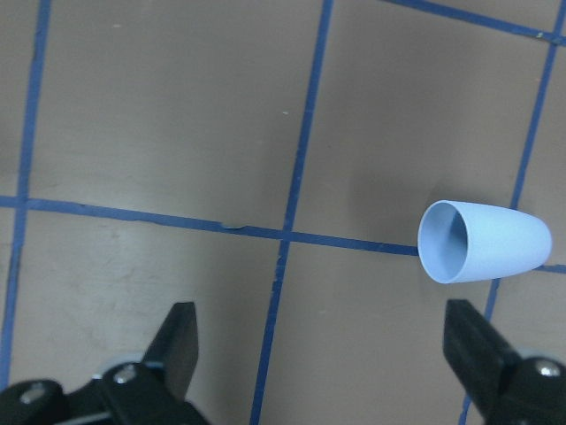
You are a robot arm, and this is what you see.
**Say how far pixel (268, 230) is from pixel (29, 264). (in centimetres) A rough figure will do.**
24 centimetres

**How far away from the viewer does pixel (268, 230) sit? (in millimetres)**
416 millimetres

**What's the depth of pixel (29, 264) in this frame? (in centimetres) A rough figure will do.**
41 centimetres

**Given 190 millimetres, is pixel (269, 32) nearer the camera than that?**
nope

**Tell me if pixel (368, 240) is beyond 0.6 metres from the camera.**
nope

